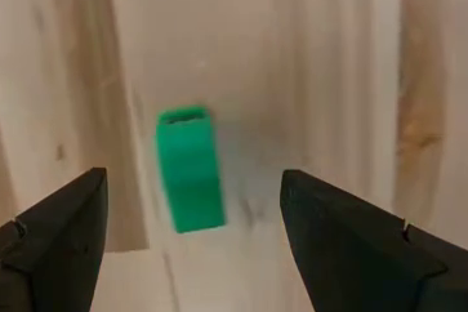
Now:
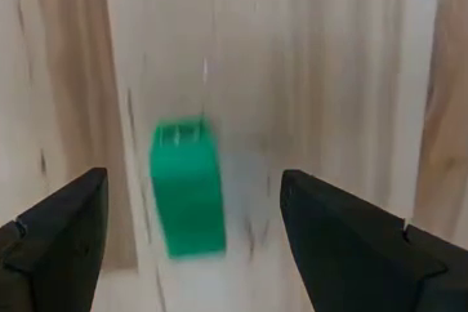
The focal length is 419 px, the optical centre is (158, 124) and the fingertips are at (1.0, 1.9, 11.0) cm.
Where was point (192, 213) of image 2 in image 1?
[195, 193]
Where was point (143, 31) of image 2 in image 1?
[147, 32]
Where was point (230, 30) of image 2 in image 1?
[222, 28]
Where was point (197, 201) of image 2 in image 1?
[198, 183]
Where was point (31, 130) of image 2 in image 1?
[50, 123]
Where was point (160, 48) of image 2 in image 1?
[162, 46]
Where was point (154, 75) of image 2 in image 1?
[158, 71]
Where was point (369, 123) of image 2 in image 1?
[349, 105]
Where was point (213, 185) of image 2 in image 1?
[212, 167]
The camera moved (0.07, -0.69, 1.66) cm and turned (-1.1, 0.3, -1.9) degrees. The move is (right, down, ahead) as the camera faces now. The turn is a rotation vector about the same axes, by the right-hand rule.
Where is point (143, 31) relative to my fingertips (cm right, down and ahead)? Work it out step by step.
Match in image 1: (147, 32)
Lens distortion: small
With the camera's turn undone = (147, 32) rotated by (1.1, -0.3, 1.9) degrees = (148, 23)
Disparity in y = 23 − 31 = -8 px, too small to triangulate
Estimated depth ≈ 12.1 cm
Right of the camera = (x − centre x) × depth ÷ focal length = (143 − 158) × 12.1 ÷ 419 = -0.4 cm
Down from the camera = (y − centre y) × depth ÷ focal length = (31 − 124) × 12.1 ÷ 419 = -2.7 cm
Offset = (right, down, depth) − fingertips = (-0.4, -2.7, 12.1) − (1.0, 1.9, 11.0) = (-1.4, -4.6, 1.1) cm
If I closed now, would that point be between the fingertips? no
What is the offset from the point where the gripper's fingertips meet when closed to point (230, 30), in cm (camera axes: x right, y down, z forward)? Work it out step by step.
Match in image 1: (222, 28)
Lens distortion: small
With the camera's turn undone = (222, 28) rotated by (1.1, -0.3, 1.9) degrees = (223, 22)
Disparity in y = 22 − 30 = -8 px, too small to triangulate
Estimated depth ≈ 12.1 cm
Right of the camera = (x − centre x) × depth ÷ focal length = (230 − 158) × 12.1 ÷ 419 = 2.1 cm
Down from the camera = (y − centre y) × depth ÷ focal length = (30 − 124) × 12.1 ÷ 419 = -2.7 cm
Offset = (right, down, depth) − fingertips = (2.1, -2.7, 12.1) − (1.0, 1.9, 11.0) = (1.1, -4.6, 1.1) cm
If I closed now, would that point be between the fingertips? no
